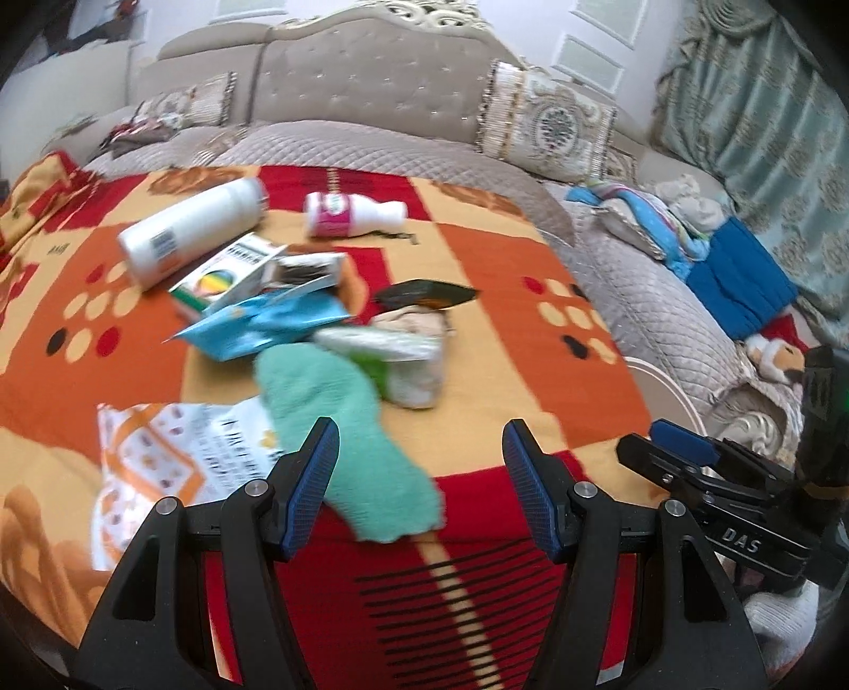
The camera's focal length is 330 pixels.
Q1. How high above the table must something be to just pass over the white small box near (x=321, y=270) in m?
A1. 0.085

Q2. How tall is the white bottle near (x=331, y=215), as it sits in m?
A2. 0.045

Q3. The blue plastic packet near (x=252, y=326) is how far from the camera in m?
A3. 0.180

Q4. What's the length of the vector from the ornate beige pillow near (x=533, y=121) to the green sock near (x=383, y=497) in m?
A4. 1.569

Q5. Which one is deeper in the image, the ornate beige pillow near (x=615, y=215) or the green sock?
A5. ornate beige pillow

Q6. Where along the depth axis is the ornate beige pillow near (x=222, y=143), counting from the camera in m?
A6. 0.953

